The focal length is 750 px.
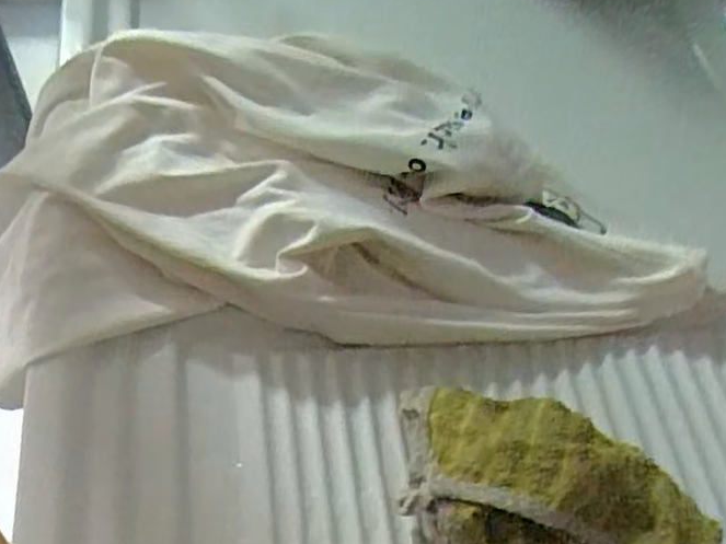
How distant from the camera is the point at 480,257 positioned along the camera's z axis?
46.1 centimetres

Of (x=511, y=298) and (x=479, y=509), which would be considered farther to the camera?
(x=511, y=298)

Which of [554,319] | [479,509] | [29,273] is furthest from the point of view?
[554,319]

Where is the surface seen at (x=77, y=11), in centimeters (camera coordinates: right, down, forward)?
(-29.7, -27.1, 76.2)

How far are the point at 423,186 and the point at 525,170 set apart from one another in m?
0.07

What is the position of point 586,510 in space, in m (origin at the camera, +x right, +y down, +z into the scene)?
(0.106, 0.115, 0.366)

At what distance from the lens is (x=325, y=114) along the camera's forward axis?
0.47 meters

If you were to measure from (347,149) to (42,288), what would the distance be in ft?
0.65

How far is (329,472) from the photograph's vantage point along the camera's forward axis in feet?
1.28

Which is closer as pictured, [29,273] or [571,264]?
[29,273]

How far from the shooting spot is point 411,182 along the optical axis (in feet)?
1.50

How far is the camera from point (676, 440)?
48.5cm

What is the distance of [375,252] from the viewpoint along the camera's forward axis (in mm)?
426

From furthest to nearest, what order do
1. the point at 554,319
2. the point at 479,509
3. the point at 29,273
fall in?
1. the point at 554,319
2. the point at 29,273
3. the point at 479,509

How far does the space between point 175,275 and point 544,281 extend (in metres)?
0.22

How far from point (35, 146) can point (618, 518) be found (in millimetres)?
396

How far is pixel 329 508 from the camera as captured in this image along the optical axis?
0.38 meters

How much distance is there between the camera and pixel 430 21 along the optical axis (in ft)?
2.41

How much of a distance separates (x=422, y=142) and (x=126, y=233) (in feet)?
0.59

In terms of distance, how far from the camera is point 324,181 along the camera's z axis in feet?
1.49

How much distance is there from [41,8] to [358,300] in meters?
1.76

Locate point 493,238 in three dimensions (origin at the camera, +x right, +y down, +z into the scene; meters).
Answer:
(0.078, -0.020, 0.468)

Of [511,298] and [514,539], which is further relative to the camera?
[511,298]
